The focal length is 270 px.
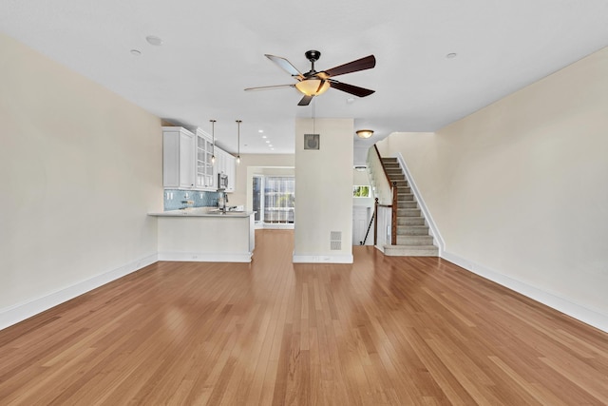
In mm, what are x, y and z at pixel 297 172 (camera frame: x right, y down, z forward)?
(-119, -586, 5172)

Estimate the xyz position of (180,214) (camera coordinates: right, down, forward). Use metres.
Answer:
(-2.35, 0.22, 5.09)

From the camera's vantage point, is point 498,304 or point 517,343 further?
point 498,304

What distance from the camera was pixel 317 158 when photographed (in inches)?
204

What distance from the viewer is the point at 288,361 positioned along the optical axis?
2.07m

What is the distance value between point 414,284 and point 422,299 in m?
0.61

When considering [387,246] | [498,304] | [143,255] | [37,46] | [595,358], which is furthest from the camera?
[387,246]

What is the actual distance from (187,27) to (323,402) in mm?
3115

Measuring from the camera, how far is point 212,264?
497cm

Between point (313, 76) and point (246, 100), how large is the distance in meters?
1.92

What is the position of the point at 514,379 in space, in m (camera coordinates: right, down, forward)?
(1.48, 1.25, 1.89)

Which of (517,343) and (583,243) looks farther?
(583,243)

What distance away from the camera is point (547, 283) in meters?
3.28

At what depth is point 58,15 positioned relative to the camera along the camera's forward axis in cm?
226

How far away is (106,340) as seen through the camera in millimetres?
2342

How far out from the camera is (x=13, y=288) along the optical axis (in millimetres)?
2637

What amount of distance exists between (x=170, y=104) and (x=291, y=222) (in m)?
6.79

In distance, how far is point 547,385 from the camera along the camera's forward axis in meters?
1.84

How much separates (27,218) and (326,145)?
427 centimetres

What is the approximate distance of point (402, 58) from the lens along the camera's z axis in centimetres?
292

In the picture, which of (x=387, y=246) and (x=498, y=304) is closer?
(x=498, y=304)

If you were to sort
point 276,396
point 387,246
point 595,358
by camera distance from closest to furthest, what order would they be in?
point 276,396 → point 595,358 → point 387,246

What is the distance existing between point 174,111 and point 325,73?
341 centimetres
